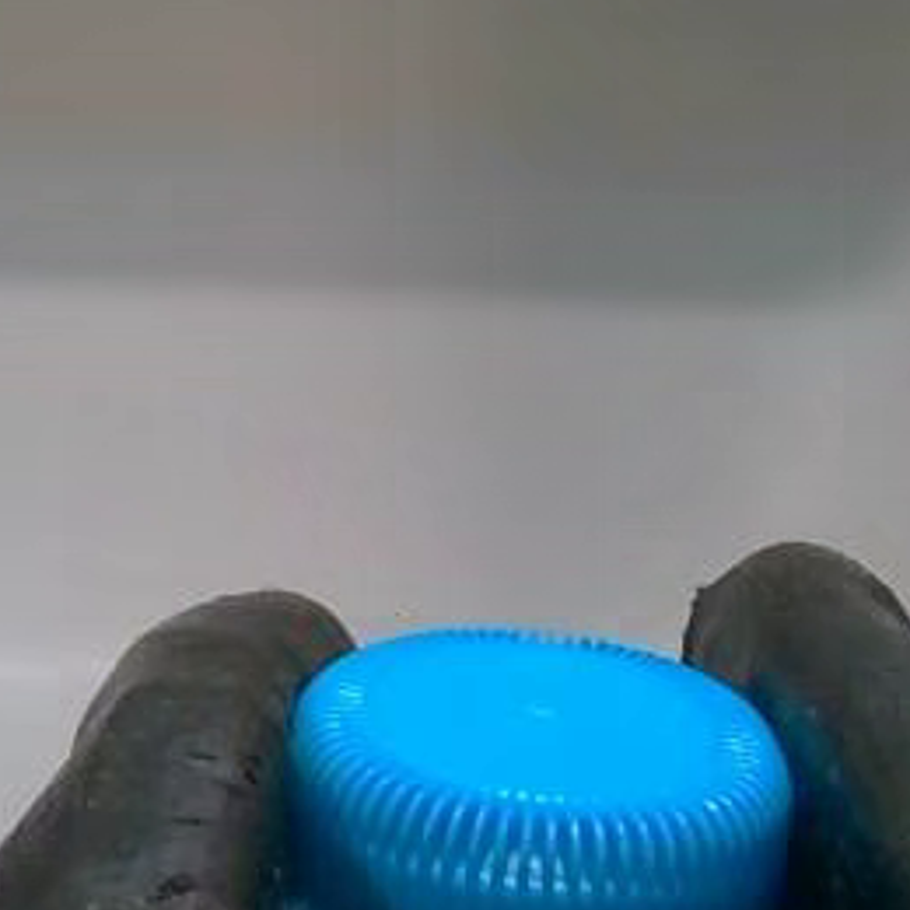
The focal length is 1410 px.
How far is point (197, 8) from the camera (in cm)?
22.9
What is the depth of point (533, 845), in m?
0.07
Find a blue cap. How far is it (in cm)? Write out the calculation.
Location: (540, 820)
Edge pixels: (295, 859), (782, 859)
Size in the image = 782 - 295 = 487 px
True size ~ 2.6 cm
Distance = focal length * true size / size in the image = 1410 * 2.6 / 487 = 7.5 cm
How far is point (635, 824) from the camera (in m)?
0.07
